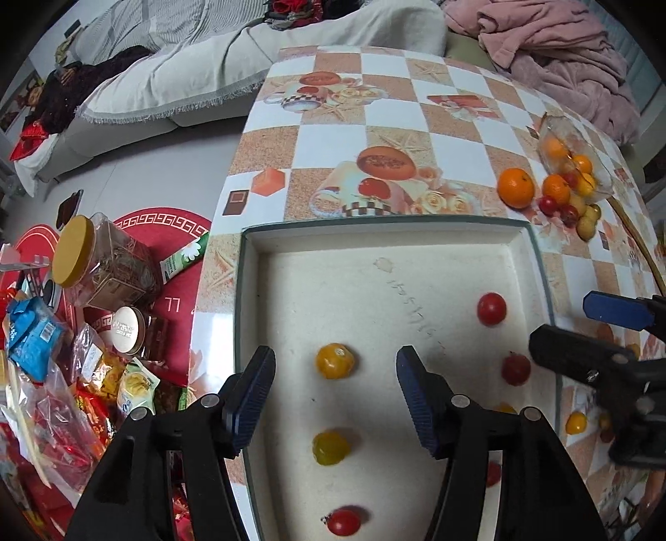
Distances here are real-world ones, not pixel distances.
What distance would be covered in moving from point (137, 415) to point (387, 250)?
171 mm

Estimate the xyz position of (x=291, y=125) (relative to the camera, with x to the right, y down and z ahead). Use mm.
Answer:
(-44, -161, 222)

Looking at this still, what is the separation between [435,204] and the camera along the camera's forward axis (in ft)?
0.635

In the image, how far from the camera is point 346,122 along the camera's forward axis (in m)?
0.222

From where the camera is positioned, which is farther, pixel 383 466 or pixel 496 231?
pixel 496 231

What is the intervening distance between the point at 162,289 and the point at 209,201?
0.613 meters

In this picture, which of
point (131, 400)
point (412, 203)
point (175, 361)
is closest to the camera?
point (412, 203)

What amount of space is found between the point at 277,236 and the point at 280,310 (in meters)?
0.048

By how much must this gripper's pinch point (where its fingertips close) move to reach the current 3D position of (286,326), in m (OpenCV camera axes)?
(-0.032, -0.007, 0.033)

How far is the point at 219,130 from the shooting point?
3.154 ft

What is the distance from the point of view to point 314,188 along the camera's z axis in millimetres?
197

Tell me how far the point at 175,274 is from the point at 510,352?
466 mm

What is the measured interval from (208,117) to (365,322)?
1.026 metres

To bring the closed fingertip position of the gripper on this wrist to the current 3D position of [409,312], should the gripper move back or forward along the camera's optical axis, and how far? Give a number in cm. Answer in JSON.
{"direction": "forward", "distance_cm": 3.4}

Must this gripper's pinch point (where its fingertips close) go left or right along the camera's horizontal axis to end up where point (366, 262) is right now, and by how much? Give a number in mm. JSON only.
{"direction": "right", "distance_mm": 22}

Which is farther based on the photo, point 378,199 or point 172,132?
point 172,132

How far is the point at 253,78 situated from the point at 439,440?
897 millimetres

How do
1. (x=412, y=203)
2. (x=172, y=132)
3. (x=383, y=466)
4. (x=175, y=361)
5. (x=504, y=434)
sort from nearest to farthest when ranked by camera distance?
(x=504, y=434) → (x=383, y=466) → (x=412, y=203) → (x=175, y=361) → (x=172, y=132)

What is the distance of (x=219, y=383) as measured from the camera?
0.512 ft

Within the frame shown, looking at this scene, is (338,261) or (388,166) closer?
(338,261)

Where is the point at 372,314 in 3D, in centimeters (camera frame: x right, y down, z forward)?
(2.4, 1.9, 16.5)

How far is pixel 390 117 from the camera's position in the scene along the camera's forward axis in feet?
0.736

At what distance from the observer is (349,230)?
0.525ft

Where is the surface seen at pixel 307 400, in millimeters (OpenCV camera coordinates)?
(-18, 73, 150)

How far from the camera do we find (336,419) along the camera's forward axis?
0.145 metres

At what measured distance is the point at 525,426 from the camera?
2.15 inches

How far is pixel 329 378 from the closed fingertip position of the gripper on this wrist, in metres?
0.023
